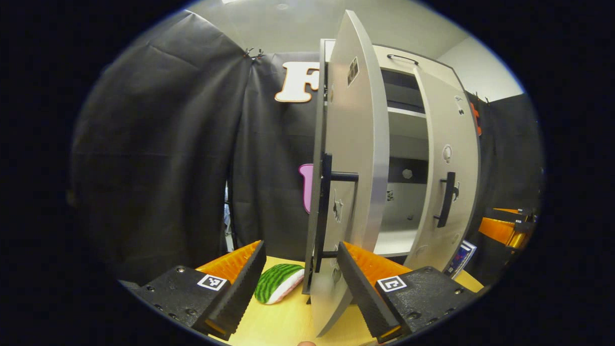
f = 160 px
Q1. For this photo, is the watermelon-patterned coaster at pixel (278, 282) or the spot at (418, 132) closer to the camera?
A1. Should be the watermelon-patterned coaster at pixel (278, 282).

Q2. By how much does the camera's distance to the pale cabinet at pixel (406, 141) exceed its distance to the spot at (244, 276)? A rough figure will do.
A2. The gap is 52 centimetres.

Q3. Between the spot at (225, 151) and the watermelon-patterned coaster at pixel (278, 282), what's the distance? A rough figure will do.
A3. Just about 65 centimetres.

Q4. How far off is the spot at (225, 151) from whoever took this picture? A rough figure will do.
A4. I'd estimate 65 centimetres.

